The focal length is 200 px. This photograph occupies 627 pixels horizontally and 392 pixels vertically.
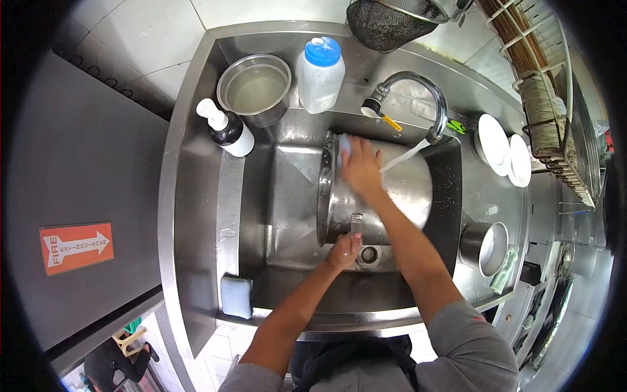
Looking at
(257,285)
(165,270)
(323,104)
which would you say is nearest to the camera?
(165,270)

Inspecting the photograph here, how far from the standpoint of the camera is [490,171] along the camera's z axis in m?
0.472

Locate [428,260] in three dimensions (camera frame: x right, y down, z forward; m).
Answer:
(0.208, 0.099, 0.307)

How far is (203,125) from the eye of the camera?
1.080 ft

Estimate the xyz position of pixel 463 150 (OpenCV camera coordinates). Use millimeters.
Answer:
(459, -166, 466)

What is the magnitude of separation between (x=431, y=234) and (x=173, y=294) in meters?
0.771

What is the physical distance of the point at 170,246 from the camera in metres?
0.267

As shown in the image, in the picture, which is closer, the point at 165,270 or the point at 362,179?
the point at 165,270

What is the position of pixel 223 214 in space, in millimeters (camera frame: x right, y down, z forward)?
(-212, 24, 445)

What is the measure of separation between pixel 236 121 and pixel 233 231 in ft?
0.827

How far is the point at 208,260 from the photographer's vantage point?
0.417 meters

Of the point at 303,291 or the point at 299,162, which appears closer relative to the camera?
the point at 303,291

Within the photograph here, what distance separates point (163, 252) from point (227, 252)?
0.622 ft

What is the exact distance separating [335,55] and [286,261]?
28.97 inches

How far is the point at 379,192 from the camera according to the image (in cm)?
41.4

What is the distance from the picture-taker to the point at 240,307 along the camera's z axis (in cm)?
42.1

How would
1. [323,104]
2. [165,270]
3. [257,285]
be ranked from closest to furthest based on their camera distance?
[165,270] → [323,104] → [257,285]

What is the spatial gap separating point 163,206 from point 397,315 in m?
1.267

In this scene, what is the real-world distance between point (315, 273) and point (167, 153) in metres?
0.406

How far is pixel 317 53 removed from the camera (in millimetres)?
257

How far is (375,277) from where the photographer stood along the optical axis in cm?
79.3

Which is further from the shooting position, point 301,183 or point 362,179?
point 301,183

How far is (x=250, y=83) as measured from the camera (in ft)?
1.315
